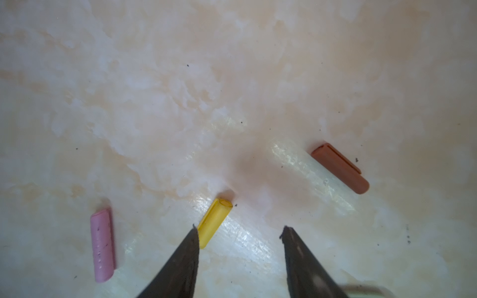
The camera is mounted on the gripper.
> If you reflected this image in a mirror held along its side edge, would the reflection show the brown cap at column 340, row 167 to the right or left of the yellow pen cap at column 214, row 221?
Left.
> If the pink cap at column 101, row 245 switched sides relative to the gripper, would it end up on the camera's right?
Yes.
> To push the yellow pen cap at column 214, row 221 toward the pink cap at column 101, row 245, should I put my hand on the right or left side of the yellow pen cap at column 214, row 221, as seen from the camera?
Right.
